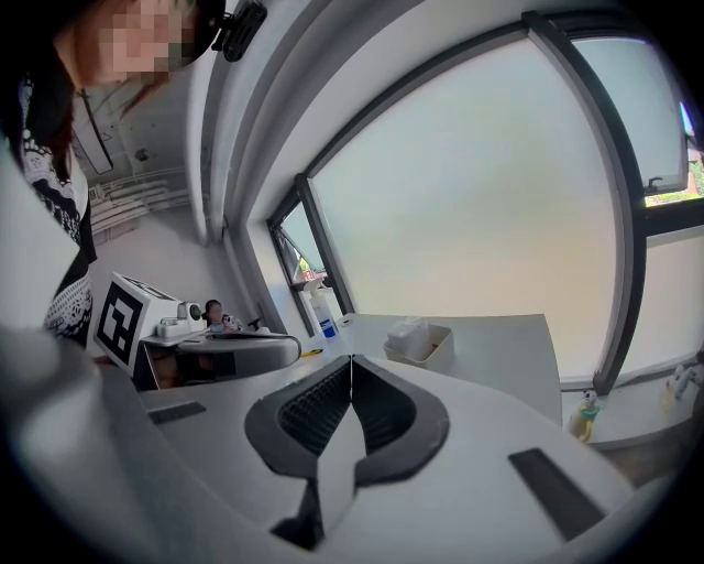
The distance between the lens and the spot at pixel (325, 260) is 1.24 meters.
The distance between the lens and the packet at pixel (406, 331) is 0.34 meters.
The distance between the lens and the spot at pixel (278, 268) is 1.84 meters.
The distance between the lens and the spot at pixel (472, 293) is 0.72 meters.
